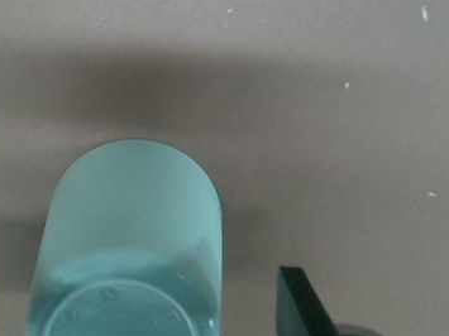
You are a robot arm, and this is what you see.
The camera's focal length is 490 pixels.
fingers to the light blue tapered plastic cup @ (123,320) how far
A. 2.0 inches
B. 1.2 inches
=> B
